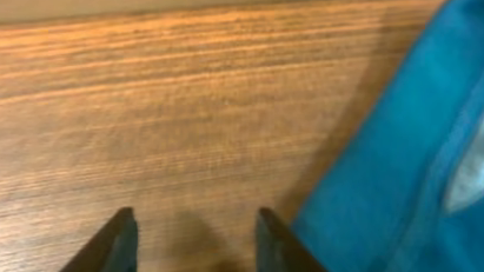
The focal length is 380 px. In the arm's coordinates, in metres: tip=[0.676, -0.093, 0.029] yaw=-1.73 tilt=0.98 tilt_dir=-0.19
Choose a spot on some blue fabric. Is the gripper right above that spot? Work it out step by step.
Blue fabric: at (406, 251)
Spot straight below the gripper: (192, 245)
Offset right in the picture ~ 0.063 m
Offset up in the picture ~ -0.003 m
Picture right, in the arm's axes = (cos(yaw), sin(yaw)) = (cos(-1.73), sin(-1.73)) = (-0.159, -0.987)
Picture up, in the arm's axes = (-sin(yaw), cos(yaw)) = (0.987, -0.159)
Move = offset right * picture right + offset up * picture up = 0.063 * (-0.159, -0.987) + (-0.003) * (0.987, -0.159) = (-0.013, -0.062) m
New position = tip + move = (0.676, -0.093) + (-0.013, -0.062) = (0.663, -0.155) m
Length of the move = sqrt((-0.013)**2 + (-0.062)**2) = 0.063 m
Lined up (within 0.02 m)? 0.063 >= 0.02, so no
